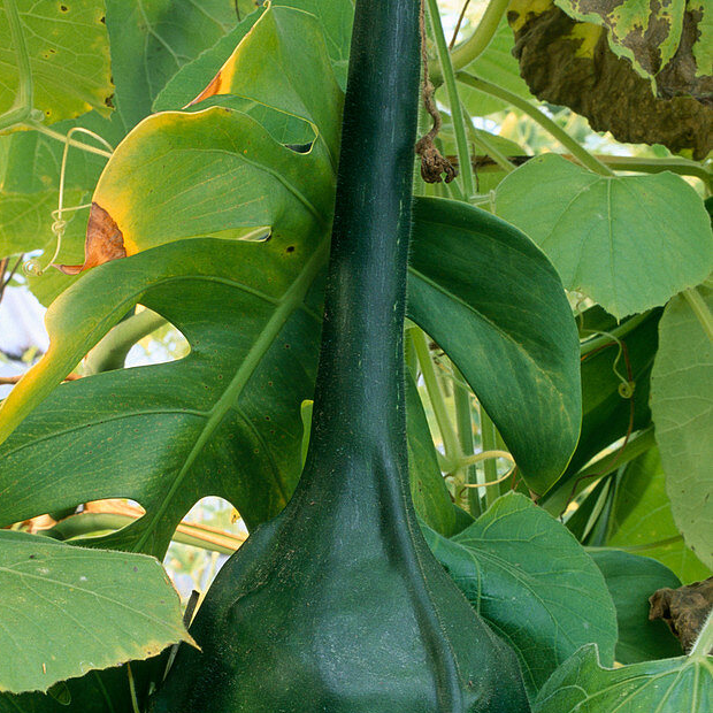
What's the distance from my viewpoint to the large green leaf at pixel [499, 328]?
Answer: about 30.1 inches
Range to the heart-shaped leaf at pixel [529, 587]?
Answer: about 28.9 inches
